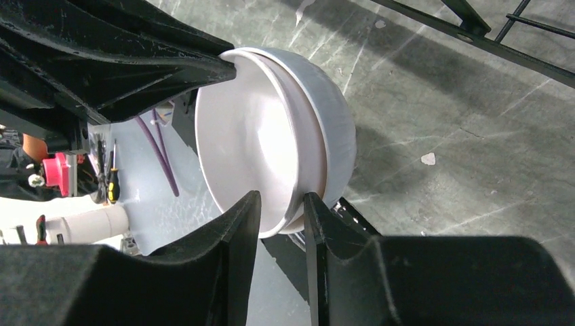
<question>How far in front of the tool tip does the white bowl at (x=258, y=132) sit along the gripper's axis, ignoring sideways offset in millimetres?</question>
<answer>70 mm.</answer>
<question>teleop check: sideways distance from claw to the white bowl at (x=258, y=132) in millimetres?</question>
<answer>Left by 19 mm.</answer>
